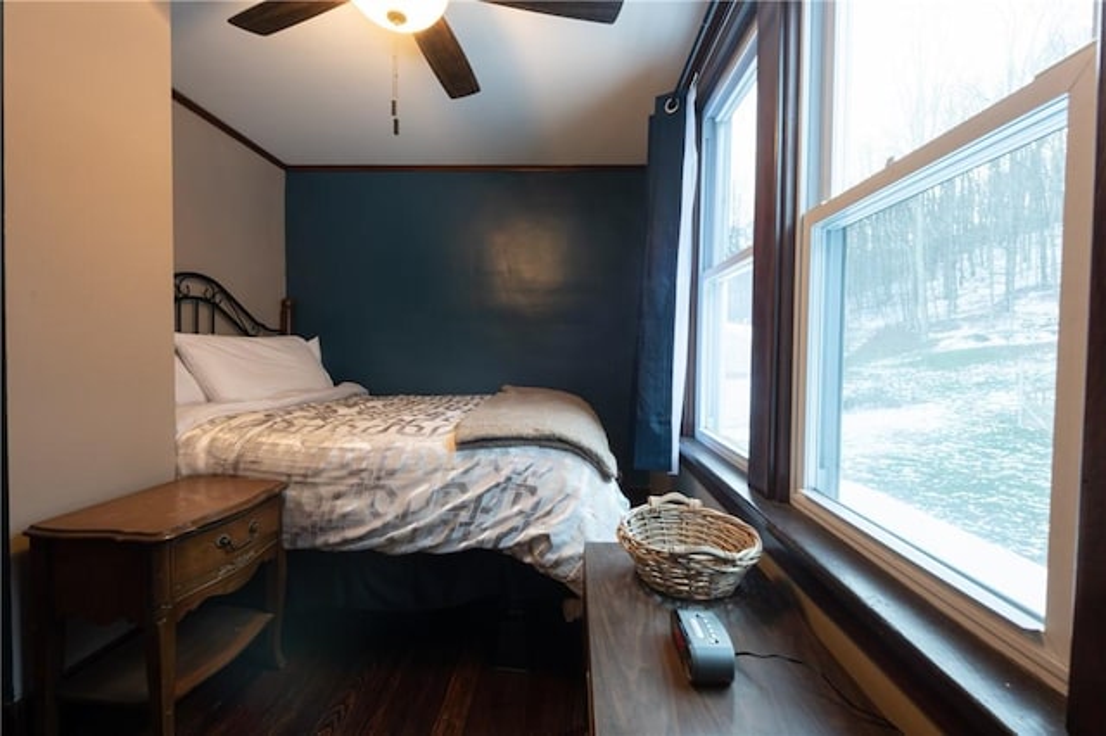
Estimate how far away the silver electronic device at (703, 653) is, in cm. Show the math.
Opposite edges: (690, 607), (719, 689)
Actual span ≈ 12.8 cm
Span in the image = √((719 - 690)² + (689 - 607)²) = 87 px
Focal length ≈ 450 px
Distance = focal length · actual span / span in the image = 450 · 12.8 / 87 = 66.2 cm
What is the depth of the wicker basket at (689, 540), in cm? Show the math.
Opposite edges: (619, 542), (762, 543)
Actual span ≈ 29.2 cm
Span in the image = √((762 - 619)² + (543 - 542)²) = 143 px
Distance = focal length · actual span / span in the image = 450 · 29.2 / 143 = 91.9 cm
